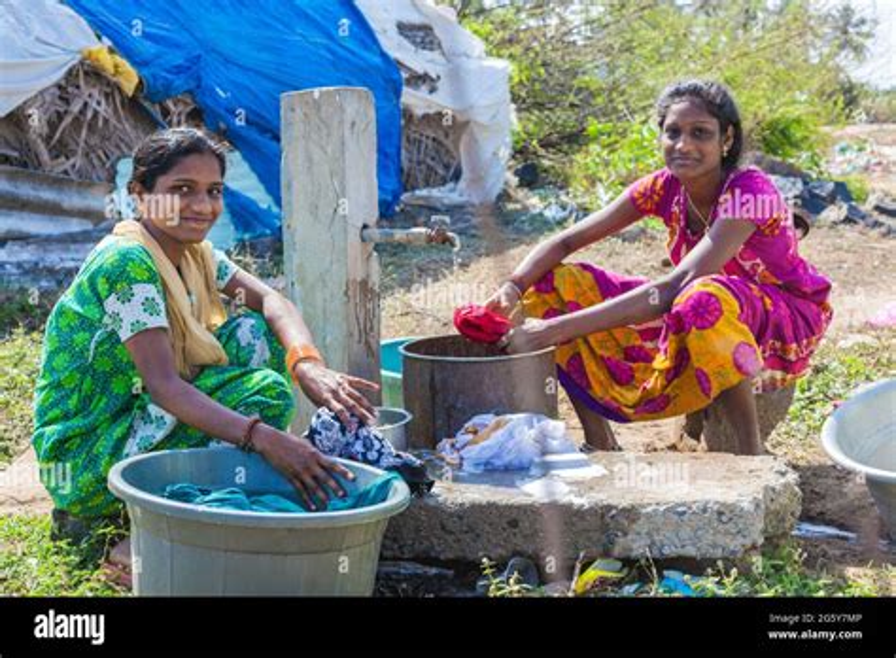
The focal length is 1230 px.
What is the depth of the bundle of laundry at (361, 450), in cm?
281.8
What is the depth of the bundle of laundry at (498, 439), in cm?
327.5
